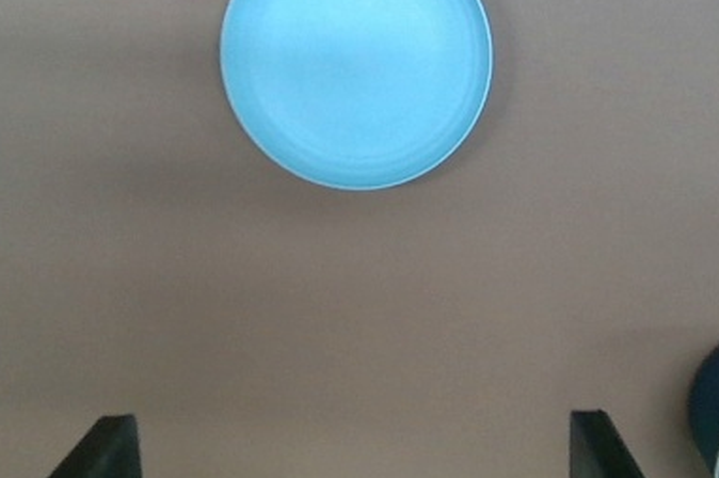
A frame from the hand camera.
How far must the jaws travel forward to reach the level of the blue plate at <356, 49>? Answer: 400 millimeters
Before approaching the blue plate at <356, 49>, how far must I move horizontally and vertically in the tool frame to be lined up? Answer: Left 22 millimeters, up 95 millimeters
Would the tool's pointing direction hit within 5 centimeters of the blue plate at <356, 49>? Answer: Nope
